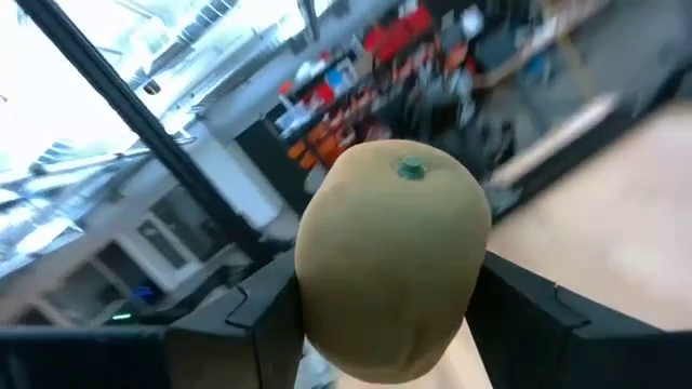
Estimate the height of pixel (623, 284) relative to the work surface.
0cm.
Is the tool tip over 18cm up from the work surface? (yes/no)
Yes.
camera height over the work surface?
35cm.
